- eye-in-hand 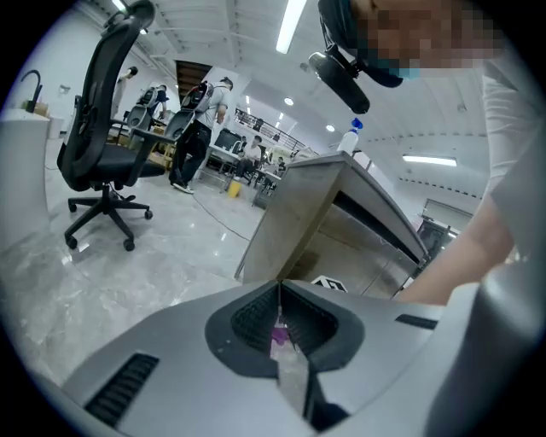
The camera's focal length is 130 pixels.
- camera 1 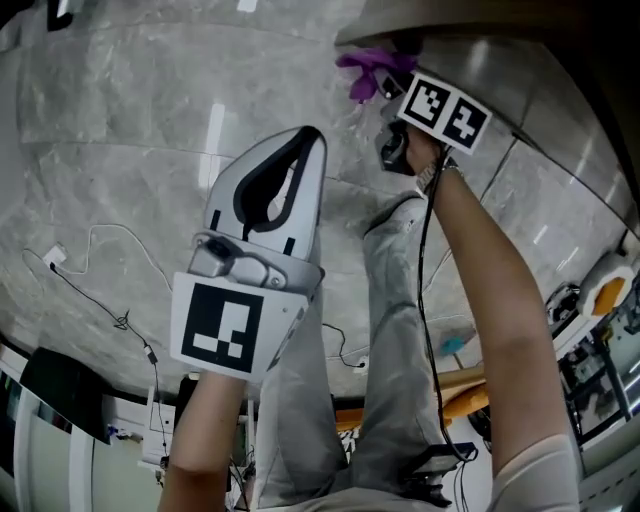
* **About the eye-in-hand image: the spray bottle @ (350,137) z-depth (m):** 0.286
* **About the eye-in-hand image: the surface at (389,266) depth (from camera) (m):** 0.373
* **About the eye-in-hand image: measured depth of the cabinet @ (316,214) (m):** 0.237
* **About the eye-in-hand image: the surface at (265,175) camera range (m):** 2.561
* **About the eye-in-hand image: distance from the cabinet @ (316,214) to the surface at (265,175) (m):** 2.497
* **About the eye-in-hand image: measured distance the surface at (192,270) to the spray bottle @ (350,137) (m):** 0.934
